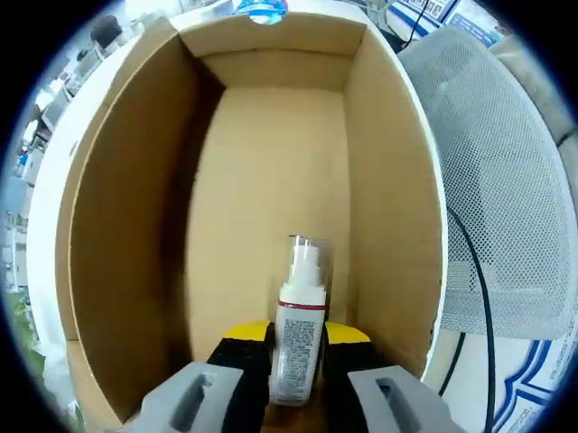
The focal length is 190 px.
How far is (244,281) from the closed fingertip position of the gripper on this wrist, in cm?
4.0

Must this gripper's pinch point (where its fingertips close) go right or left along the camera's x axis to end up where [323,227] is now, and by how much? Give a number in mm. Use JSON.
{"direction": "right", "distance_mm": 21}

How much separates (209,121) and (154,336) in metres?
0.189

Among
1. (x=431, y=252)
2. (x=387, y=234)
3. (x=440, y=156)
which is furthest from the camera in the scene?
(x=440, y=156)

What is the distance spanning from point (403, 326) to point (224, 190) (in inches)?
5.60

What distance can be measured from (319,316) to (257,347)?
39mm

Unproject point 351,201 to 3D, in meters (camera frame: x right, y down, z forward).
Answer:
(0.040, -0.025, 0.138)

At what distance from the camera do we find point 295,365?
0.089 meters

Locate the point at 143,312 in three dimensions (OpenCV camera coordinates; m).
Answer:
(-0.108, 0.054, 0.091)

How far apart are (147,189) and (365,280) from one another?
156 mm

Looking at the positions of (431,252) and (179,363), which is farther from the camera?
(179,363)

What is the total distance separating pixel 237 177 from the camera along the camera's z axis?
0.137 meters

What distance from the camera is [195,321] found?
12.3cm

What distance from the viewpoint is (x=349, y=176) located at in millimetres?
142

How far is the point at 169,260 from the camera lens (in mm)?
125

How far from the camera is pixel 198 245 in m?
0.130

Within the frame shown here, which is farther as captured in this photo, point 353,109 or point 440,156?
point 440,156

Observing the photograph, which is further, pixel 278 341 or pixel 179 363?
pixel 179 363

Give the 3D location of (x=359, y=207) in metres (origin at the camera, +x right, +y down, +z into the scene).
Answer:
(0.041, -0.019, 0.122)

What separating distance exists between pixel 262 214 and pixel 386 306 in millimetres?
101

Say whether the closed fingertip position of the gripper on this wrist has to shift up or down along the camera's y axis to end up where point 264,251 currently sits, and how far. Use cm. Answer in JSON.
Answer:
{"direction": "up", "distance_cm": 3.9}

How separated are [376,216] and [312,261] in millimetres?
44

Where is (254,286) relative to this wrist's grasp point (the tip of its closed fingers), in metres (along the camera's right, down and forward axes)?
(-0.029, -0.014, 0.005)

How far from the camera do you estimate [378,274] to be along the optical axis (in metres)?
0.092

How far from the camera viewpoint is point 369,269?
0.340 feet

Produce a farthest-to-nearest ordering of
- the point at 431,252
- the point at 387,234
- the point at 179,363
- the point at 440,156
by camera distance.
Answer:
the point at 440,156
the point at 179,363
the point at 387,234
the point at 431,252

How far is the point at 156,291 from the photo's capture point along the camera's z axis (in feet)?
0.363
